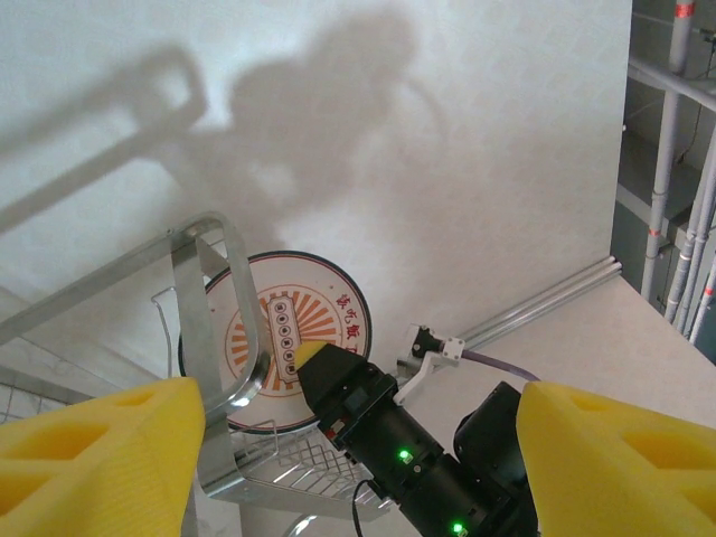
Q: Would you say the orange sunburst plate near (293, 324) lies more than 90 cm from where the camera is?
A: no
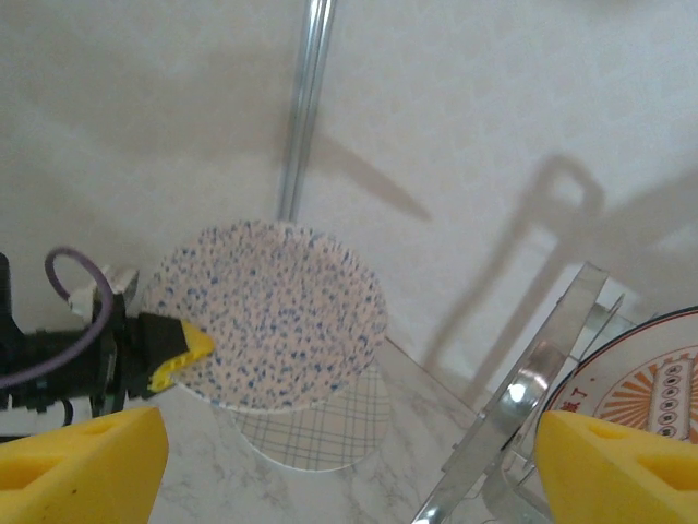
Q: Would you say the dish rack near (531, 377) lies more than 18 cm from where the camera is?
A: yes
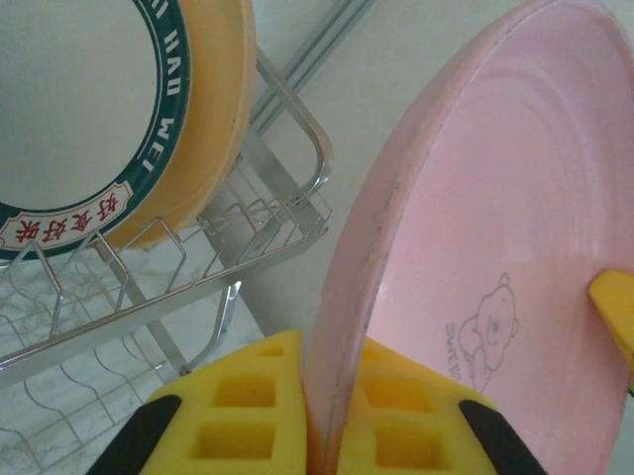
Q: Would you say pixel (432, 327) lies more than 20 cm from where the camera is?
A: no
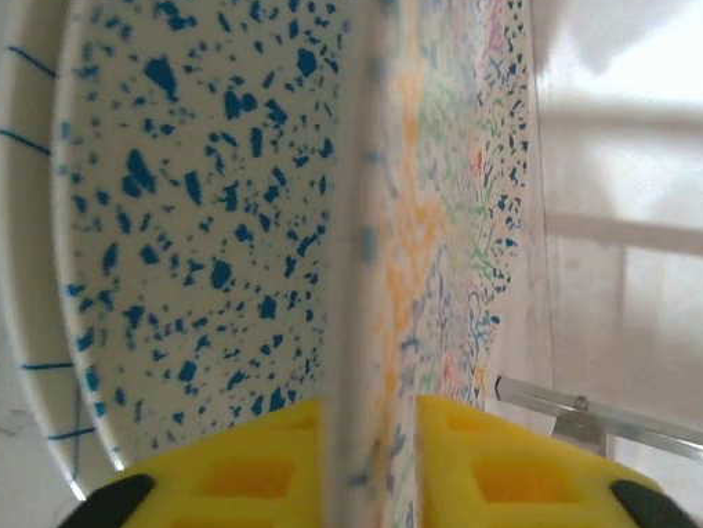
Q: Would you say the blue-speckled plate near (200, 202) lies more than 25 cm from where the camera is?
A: no
